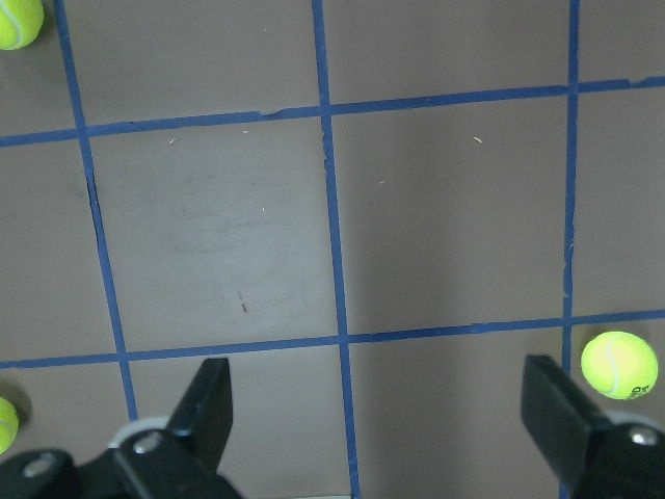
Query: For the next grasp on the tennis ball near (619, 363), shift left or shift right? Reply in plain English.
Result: Right, that's it.
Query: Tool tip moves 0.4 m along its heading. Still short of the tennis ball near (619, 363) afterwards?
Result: no
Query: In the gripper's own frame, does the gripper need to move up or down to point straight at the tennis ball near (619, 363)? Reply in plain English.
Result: Move the gripper down.
